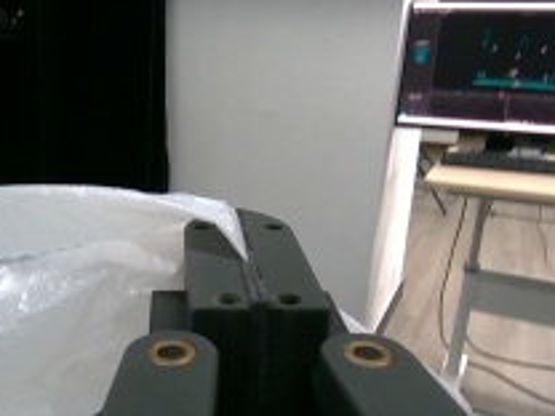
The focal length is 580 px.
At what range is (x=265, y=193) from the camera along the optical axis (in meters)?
1.90

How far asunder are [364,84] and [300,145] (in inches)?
10.12

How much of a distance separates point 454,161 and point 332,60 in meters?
0.45

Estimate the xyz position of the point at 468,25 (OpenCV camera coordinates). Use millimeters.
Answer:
(510, -499, 1703)

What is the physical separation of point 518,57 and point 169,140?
3.451 feet

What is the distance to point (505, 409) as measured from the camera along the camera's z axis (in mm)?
1828

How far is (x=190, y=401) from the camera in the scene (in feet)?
0.20

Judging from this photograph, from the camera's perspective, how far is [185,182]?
196.8 centimetres

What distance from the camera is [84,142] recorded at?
5.232ft

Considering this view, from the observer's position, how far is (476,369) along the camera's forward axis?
2.04 metres

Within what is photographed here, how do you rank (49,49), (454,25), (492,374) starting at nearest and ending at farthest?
(49,49) → (454,25) → (492,374)

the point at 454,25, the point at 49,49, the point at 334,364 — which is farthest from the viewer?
the point at 454,25

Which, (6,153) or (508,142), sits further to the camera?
(508,142)

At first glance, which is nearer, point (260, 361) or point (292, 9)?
point (260, 361)

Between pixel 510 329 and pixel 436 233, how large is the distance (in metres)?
1.20

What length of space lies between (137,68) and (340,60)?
1.946ft

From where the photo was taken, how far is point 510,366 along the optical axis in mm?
2093

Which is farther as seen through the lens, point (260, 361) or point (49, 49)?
point (49, 49)

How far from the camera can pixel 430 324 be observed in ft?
7.67

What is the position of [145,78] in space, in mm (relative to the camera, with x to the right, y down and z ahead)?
(-359, -351, 1546)

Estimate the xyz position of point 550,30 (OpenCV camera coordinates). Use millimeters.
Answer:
(704, -464, 1666)

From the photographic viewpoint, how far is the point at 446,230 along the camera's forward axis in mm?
3579

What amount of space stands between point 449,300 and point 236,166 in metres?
1.21
